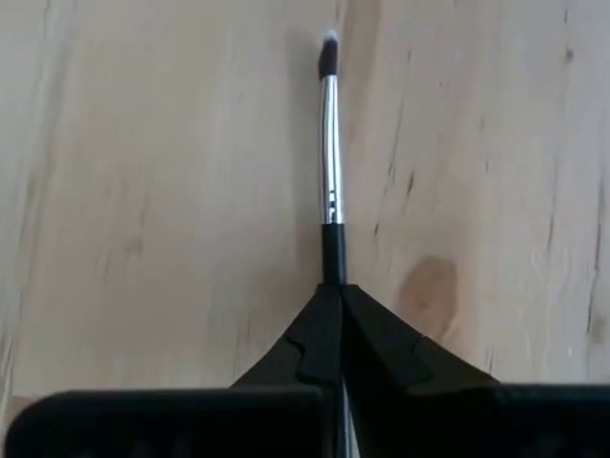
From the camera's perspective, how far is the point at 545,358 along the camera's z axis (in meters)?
0.112

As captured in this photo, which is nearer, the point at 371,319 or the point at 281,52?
the point at 371,319

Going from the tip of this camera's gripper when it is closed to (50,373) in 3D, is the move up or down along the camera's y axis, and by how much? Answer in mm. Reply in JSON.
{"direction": "down", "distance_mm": 19}

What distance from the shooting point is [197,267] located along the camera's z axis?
0.361 feet

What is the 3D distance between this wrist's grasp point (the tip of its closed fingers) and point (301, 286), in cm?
1.2

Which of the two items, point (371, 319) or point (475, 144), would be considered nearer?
point (371, 319)

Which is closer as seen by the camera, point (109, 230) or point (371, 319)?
point (371, 319)

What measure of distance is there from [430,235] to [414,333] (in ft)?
0.138

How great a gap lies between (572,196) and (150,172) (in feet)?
0.383

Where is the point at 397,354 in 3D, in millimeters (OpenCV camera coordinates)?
(15, 21, 68)

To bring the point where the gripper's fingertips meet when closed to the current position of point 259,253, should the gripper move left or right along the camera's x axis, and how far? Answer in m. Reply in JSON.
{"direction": "left", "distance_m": 0.023}

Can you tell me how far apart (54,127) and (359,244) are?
0.290ft

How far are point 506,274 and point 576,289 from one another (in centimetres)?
2.0

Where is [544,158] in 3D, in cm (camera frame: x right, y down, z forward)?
(6.7, -2.0, 11.5)

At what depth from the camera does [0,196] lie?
10.9 cm

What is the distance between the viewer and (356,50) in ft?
0.376

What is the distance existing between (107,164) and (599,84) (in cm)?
13.9

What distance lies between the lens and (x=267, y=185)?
11.2 cm

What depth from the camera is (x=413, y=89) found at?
11.5 centimetres

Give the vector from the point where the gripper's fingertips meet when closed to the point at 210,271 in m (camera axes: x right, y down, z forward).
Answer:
(-0.036, -0.007, 0.001)

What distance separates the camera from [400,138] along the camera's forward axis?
0.373ft

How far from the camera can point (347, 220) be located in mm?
112

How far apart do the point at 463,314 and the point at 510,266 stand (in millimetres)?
19

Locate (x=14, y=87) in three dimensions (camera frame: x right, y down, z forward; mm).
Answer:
(-79, -38, 111)

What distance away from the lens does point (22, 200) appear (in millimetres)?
109
